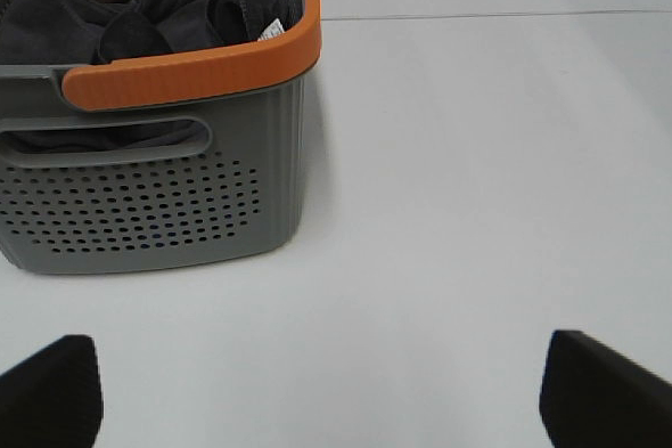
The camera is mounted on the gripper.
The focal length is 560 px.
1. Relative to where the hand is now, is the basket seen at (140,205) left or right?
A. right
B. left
B. left
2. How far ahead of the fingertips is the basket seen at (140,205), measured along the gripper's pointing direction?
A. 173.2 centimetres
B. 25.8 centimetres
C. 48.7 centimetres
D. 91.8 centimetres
B. 25.8 centimetres
